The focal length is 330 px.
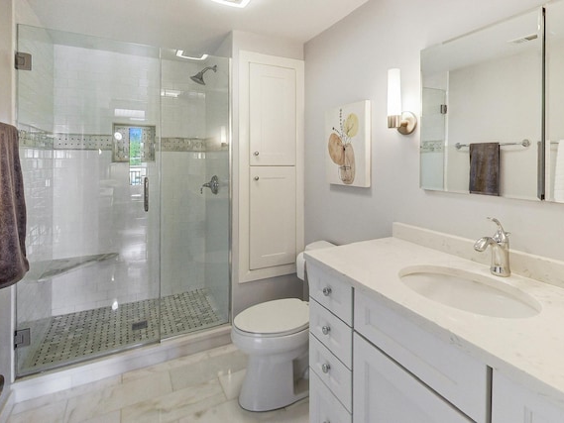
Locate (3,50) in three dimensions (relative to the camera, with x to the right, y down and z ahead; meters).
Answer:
(-1.36, -0.79, 1.67)

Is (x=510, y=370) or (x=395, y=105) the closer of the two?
(x=510, y=370)

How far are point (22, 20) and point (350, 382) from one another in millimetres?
2530

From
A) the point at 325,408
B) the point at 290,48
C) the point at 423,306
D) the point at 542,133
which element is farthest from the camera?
the point at 290,48

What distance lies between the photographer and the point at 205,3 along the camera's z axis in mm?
1959

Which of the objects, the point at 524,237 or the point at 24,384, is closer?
the point at 524,237

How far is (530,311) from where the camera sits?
3.29ft

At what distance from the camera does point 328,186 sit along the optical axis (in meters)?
2.37

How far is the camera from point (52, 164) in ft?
8.18

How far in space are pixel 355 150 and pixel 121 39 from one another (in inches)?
77.0

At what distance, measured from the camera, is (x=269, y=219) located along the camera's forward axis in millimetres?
2548

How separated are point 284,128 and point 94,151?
149cm

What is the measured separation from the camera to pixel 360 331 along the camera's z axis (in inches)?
45.3

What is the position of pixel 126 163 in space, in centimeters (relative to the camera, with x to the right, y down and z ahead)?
(-123, -38, 268)

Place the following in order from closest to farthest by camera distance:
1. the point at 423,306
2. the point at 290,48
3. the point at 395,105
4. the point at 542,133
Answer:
1. the point at 423,306
2. the point at 542,133
3. the point at 395,105
4. the point at 290,48

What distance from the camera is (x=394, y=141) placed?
1.79 metres

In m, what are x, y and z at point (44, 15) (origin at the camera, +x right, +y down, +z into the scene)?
(-1.50, -1.24, 2.14)

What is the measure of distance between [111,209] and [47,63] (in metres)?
1.09

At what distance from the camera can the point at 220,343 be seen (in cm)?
239

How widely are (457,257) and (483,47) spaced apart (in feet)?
2.82

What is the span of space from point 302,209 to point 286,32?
4.27 feet

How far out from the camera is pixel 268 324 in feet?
5.88
